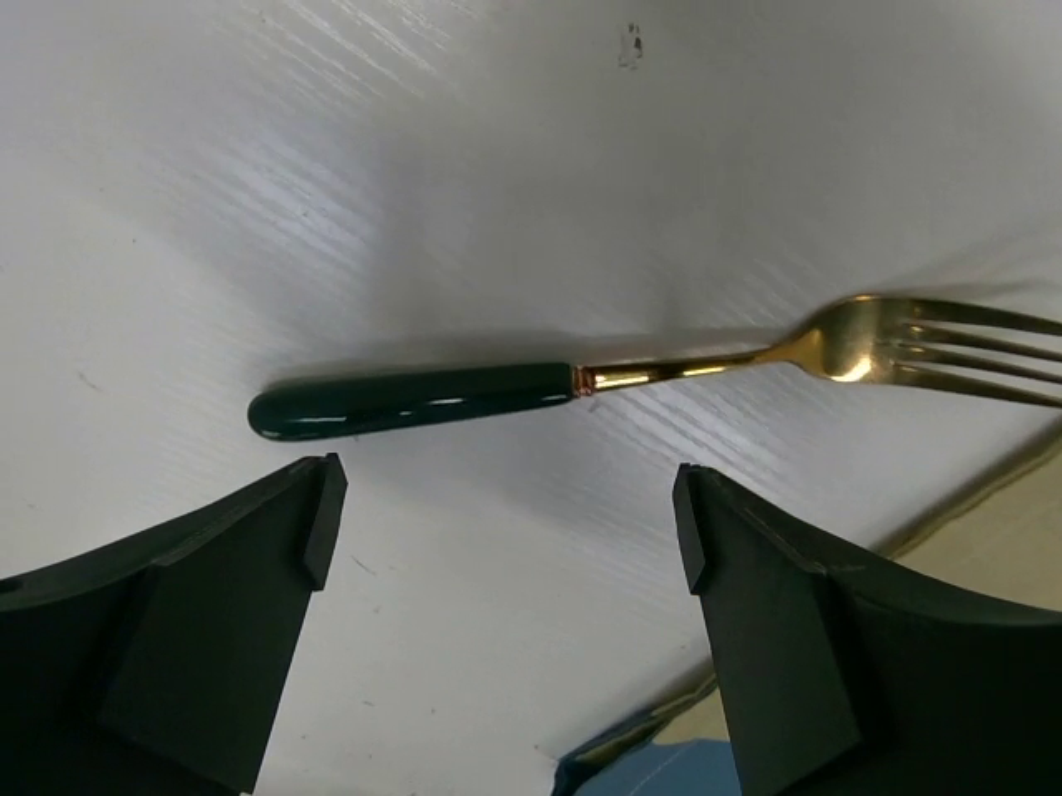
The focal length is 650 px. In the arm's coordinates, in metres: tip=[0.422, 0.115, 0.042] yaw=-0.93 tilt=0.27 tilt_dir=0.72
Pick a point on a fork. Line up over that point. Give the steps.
Fork: at (581, 377)
Going straight down, the gripper lands at: (510, 414)
Offset right in the picture ≈ 0.018 m
Offset up in the picture ≈ 0.014 m
Picture right, in the arm's axes = (cos(yaw), sin(yaw)) = (cos(-0.93), sin(-0.93)) = (0.598, -0.802)
Picture up, in the arm's axes = (-sin(yaw), cos(yaw)) = (0.802, 0.598)
Move = offset right × picture right + offset up × picture up = 0.018 × (0.598, -0.802) + 0.014 × (0.802, 0.598) = (0.022, -0.006) m
Target = tip + move = (0.422, 0.115) + (0.022, -0.006) = (0.444, 0.109) m
Distance to move = √(0.022² + (-0.006)²) = 0.023 m
Lined up to begin with (within 0.02 m)? 0.023 ≥ 0.02, so no
